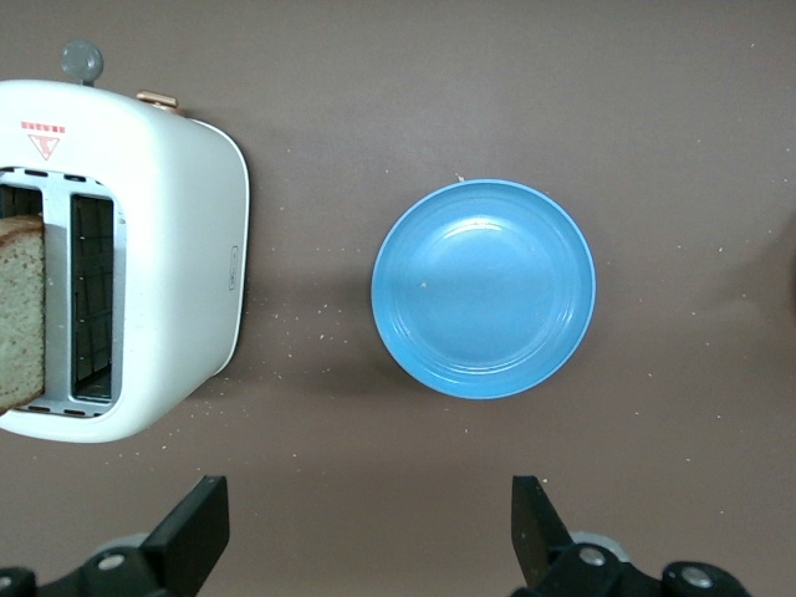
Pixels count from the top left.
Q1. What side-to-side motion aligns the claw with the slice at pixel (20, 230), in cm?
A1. left by 20.4

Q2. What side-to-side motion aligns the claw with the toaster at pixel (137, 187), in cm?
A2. left by 14.3

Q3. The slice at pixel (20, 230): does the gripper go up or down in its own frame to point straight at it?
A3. up

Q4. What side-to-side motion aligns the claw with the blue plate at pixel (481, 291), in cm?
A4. right by 8.3

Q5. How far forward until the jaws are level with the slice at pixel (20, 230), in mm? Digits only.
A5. 111

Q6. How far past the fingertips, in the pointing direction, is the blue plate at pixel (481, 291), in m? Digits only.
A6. 0.287

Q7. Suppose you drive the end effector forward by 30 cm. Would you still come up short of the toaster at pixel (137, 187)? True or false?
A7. False.

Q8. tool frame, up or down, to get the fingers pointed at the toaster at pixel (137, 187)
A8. up

